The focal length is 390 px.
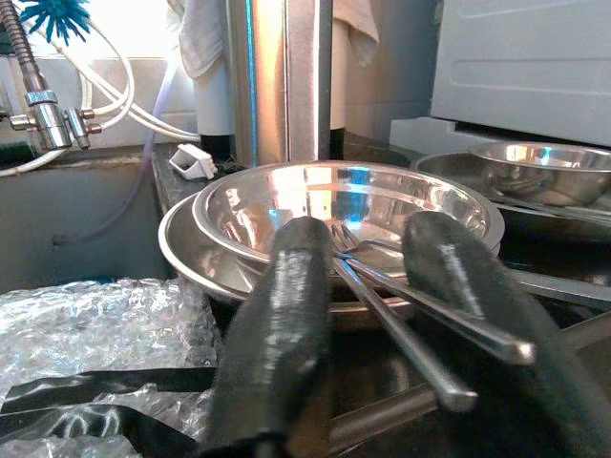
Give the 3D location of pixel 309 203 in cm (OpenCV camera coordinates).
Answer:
(0.3, -1.1, 23.3)

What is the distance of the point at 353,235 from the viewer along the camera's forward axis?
0.764ft

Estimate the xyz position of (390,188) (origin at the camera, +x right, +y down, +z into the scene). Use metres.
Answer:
(0.054, -0.020, 0.233)

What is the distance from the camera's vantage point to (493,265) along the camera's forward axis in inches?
2.72

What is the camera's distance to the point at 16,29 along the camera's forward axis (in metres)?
0.322

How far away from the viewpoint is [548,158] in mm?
345

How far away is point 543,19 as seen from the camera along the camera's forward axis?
39.4 cm

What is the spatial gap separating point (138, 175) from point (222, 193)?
352 mm

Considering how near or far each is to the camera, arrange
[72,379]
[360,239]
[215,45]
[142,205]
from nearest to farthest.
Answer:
[72,379]
[360,239]
[215,45]
[142,205]

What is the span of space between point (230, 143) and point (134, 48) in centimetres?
21.3

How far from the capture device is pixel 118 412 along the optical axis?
0.109 metres

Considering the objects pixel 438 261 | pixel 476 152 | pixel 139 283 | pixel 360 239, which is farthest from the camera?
pixel 476 152

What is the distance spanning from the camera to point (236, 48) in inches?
14.54

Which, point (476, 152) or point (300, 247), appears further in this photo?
point (476, 152)

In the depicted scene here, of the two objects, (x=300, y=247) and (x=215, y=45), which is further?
(x=215, y=45)

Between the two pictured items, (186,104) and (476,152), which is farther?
(186,104)

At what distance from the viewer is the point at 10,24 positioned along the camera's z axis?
12.62 inches

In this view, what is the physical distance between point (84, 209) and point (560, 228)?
0.532 m

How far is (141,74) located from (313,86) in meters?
0.280

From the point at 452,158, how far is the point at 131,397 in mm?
339

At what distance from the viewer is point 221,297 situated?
0.496ft

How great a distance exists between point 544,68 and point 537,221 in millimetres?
261

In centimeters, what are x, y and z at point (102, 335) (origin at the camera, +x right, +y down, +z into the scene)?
(-7.5, 4.3, 13.8)
